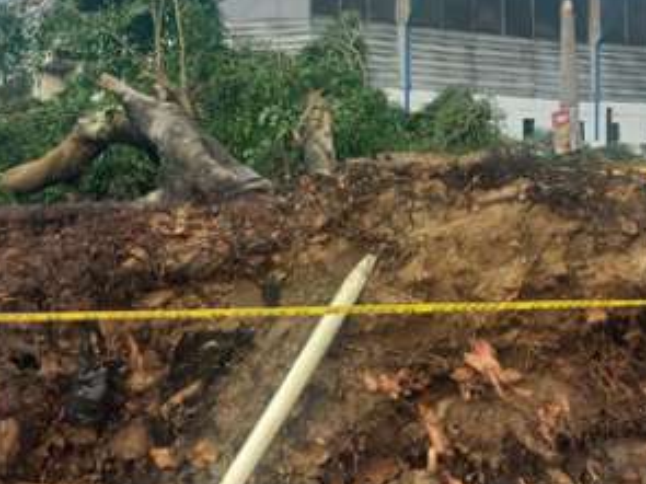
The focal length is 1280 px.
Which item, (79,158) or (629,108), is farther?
(629,108)

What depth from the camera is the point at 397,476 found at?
306 inches

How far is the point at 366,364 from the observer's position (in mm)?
7671

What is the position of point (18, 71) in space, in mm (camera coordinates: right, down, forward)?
(-3426, -1931, 14922)

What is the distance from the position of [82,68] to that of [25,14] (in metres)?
4.46

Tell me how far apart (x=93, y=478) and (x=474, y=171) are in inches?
118

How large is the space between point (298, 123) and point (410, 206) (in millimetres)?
3051

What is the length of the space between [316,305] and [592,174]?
207 centimetres

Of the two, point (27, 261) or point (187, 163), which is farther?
point (187, 163)

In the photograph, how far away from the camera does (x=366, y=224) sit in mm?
7915

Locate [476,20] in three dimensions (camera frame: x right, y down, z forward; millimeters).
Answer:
(4476, -6450, 37192)

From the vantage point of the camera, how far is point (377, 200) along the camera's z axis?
795 centimetres

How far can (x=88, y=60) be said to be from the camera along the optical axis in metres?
13.4

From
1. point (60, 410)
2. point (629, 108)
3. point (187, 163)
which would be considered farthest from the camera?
point (629, 108)

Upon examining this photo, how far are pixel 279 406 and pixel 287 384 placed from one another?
0.47ft

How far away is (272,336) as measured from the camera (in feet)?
25.5

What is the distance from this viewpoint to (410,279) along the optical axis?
779cm

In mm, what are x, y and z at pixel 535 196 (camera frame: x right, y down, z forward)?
(1350, -293, 8058)

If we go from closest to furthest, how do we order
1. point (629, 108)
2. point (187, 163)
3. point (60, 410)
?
1. point (60, 410)
2. point (187, 163)
3. point (629, 108)

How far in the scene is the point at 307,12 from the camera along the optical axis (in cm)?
3425

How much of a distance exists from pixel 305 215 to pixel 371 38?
27.9 m

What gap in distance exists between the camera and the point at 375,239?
790cm

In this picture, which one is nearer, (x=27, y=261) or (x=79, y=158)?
(x=27, y=261)
